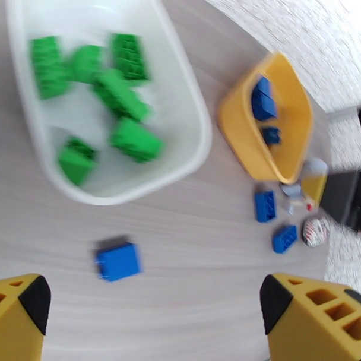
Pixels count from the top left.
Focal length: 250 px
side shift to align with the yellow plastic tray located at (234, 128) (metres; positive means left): -0.116
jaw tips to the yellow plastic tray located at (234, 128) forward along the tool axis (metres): 0.254
